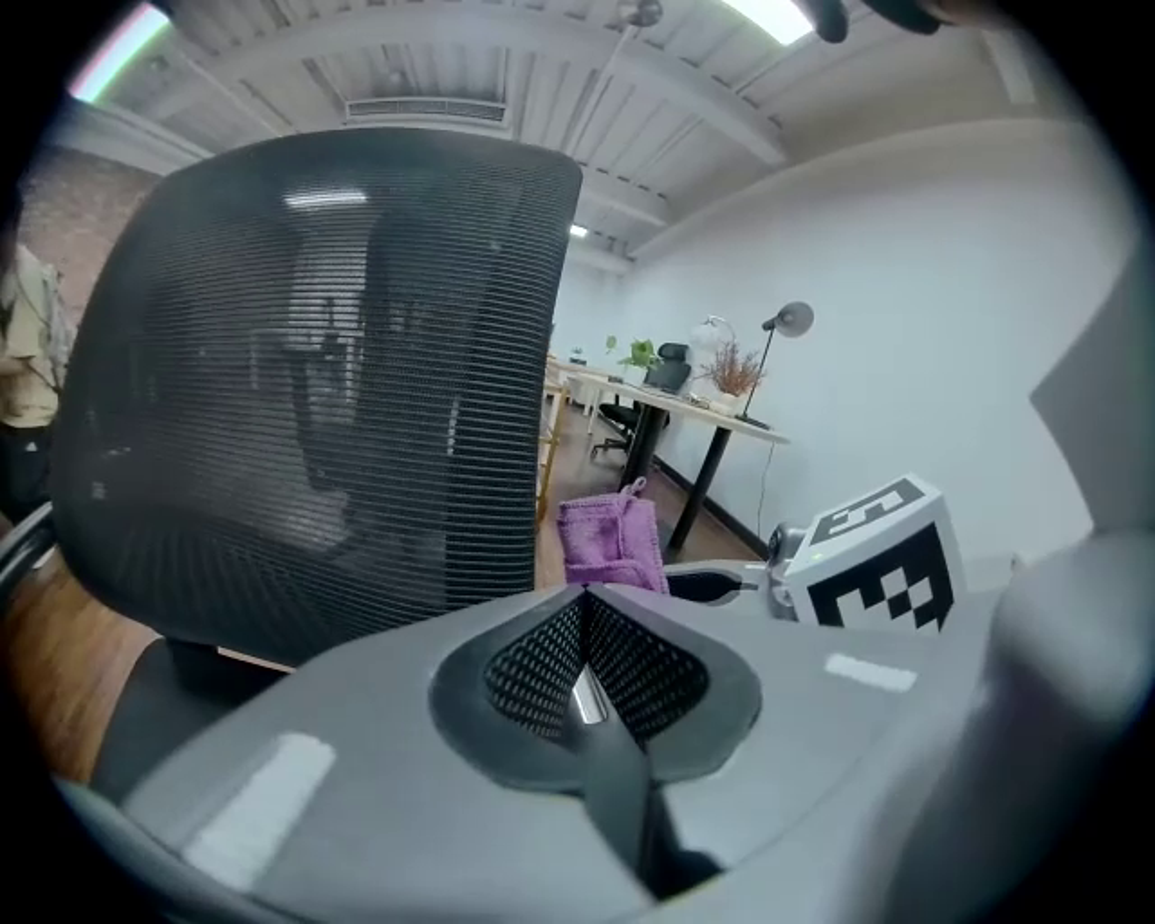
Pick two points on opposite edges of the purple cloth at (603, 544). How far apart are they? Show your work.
Physical size ≈ 6.3 cm
Opposite edges: (564, 551), (656, 535)
Apparent size = √((656 - 564)² + (551 - 535)²) = 93 px
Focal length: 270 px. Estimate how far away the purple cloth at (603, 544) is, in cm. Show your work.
Depth = focal length · physical size / apparent size = 270 · 6.3 / 93 = 18.3 cm
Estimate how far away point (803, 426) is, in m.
1.280
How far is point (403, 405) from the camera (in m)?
0.123
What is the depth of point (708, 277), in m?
2.087
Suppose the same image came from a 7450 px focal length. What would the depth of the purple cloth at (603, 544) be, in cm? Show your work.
Depth = focal length · physical size / apparent size = 7450 · 6.3 / 93 = 504.7 cm
